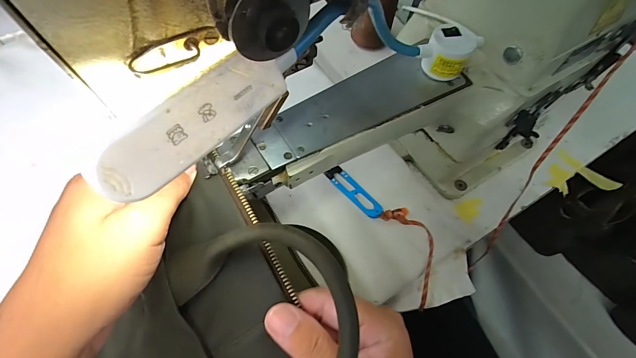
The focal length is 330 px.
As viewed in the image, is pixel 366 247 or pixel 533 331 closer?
pixel 366 247

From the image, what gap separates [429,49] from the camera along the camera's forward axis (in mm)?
271

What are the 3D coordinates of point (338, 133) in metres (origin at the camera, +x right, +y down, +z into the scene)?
(0.016, -0.035, 0.253)

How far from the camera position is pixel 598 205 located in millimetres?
438

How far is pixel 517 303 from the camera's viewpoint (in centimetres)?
60.6

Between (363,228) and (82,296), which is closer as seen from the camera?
(82,296)

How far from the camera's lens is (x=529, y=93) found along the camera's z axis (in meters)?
0.279

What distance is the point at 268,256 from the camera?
0.678 ft

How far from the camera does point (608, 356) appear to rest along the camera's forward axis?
51.1cm

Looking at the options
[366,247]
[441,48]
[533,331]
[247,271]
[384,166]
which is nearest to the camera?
[247,271]

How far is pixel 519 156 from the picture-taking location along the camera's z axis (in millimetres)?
432

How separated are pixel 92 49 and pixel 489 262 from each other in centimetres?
69.1

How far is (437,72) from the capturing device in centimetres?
27.8

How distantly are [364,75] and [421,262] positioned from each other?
201mm

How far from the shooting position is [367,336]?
19.7 cm

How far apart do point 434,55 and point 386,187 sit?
6.54 inches

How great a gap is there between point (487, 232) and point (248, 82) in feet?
1.200

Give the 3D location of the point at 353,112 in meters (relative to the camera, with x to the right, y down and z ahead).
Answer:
(0.029, -0.053, 0.262)

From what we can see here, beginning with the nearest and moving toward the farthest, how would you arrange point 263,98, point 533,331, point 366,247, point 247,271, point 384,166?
point 263,98, point 247,271, point 366,247, point 384,166, point 533,331

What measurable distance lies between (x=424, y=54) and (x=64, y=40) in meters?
0.254

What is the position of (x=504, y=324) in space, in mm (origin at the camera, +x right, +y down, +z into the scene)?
(378, 296, 661)

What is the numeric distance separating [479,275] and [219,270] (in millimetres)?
616

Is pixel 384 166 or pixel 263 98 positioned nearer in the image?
pixel 263 98
